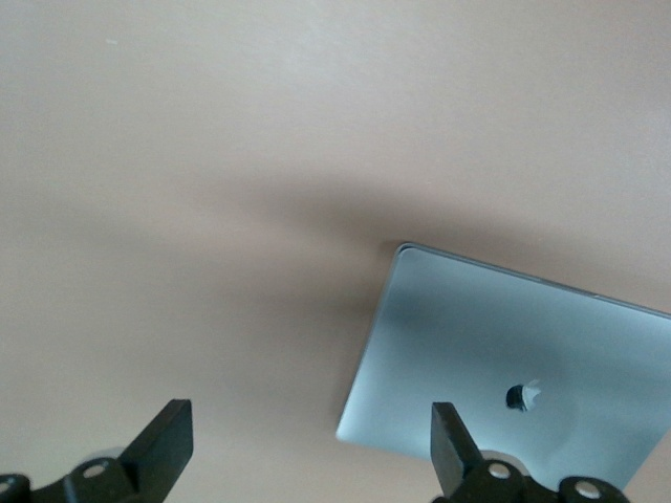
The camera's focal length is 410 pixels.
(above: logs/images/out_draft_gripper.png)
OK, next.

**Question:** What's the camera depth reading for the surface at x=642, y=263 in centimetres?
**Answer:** 34.4cm

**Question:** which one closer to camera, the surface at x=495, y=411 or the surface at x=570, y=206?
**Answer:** the surface at x=570, y=206

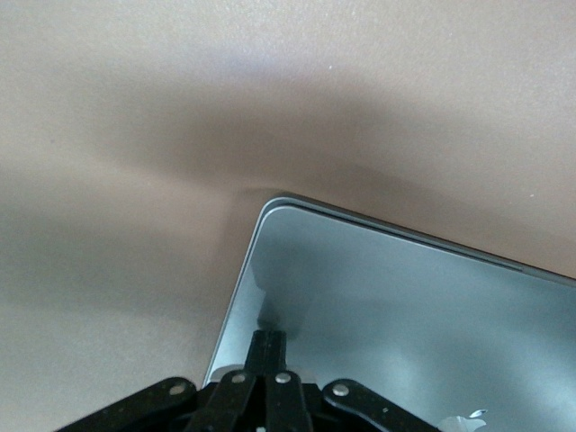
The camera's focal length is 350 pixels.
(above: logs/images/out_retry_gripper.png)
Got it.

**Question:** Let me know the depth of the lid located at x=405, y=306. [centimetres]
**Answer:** 16.8cm

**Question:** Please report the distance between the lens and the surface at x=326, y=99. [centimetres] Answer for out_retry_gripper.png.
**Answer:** 13.0cm

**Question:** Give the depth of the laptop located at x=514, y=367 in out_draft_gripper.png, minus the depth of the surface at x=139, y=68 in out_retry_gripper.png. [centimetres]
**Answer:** 25.0cm

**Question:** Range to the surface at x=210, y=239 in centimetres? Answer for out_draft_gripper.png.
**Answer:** 34.3cm

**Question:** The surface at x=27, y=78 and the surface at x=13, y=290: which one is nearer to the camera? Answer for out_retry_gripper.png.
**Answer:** the surface at x=27, y=78

